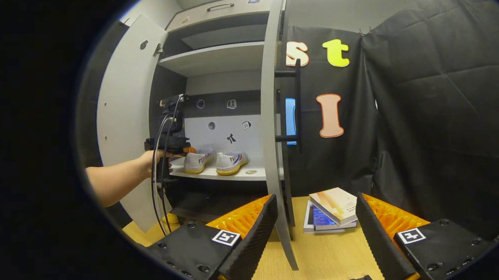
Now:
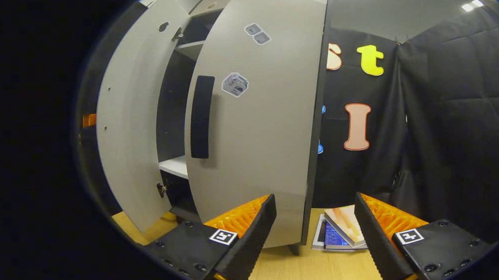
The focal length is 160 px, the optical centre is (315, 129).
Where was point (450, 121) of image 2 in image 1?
[415, 100]
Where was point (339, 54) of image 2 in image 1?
[306, 51]
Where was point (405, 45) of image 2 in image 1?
[368, 35]
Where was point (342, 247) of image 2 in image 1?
[330, 227]
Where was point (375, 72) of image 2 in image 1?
[342, 64]
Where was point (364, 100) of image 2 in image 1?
[334, 90]
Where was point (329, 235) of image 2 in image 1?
[316, 217]
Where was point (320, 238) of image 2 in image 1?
[309, 221]
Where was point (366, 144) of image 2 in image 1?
[340, 131]
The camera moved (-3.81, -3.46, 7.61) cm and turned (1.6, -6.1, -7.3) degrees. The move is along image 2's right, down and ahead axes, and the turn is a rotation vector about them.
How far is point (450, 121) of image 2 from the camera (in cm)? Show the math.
Match in image 1: (415, 100)
Lens distortion: too large to triangulate
Depth ≈ 54.9 cm
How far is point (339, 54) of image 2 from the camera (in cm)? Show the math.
Match in image 1: (306, 51)
Lens distortion: too large to triangulate
Depth ≈ 92.7 cm
